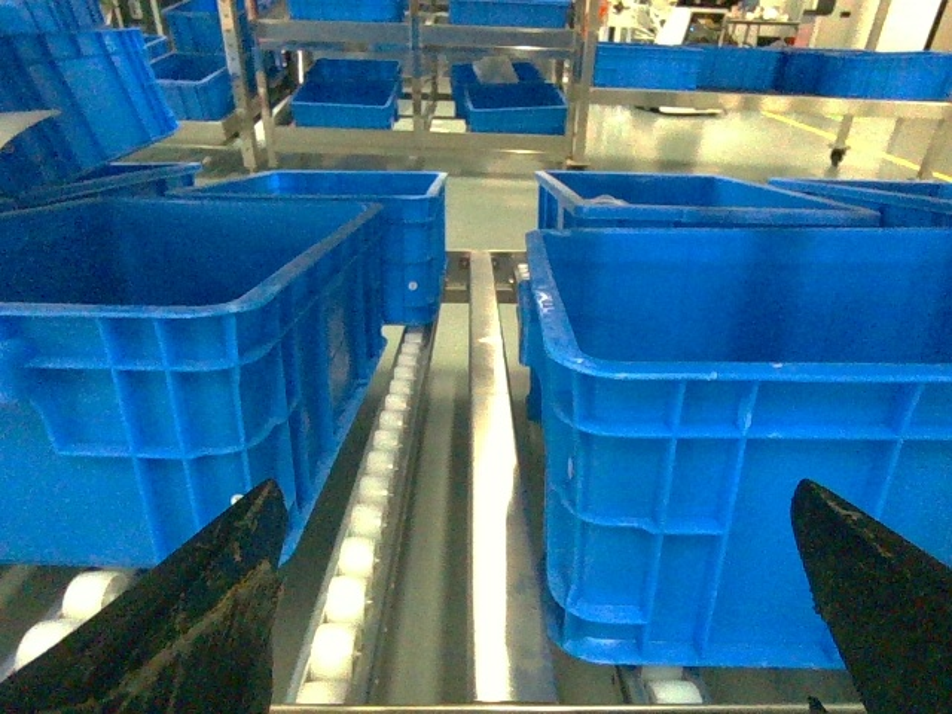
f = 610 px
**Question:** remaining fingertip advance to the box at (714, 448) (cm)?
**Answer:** 12 cm

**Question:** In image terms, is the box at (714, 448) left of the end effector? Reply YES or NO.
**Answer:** NO

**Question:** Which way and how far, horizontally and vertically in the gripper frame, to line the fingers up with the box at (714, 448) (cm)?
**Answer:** 9 cm right, 8 cm down

